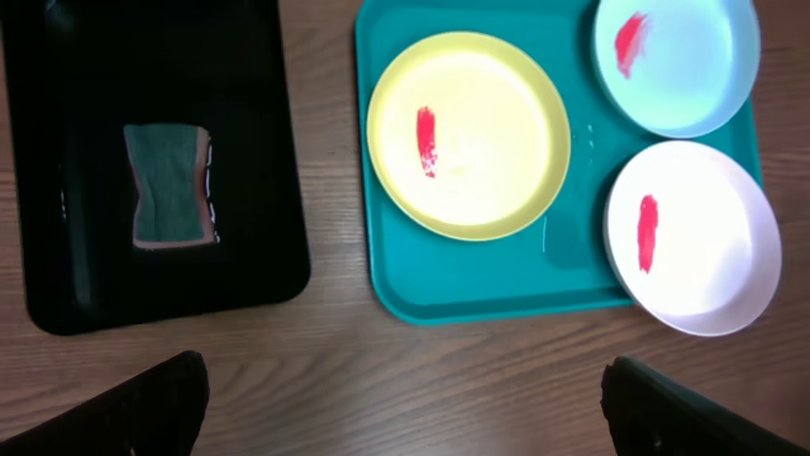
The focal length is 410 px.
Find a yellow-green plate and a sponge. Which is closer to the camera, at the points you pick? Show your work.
Yellow-green plate: at (468, 133), depth ≈ 37.9 cm
Sponge: at (166, 184), depth ≈ 30.2 cm
Comparison: 30.2 < 37.9
Closer: sponge
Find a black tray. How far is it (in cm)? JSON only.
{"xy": [76, 253], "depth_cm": 31.0}
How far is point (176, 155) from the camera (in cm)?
30.5
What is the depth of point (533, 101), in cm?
38.5
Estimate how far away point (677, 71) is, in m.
0.424
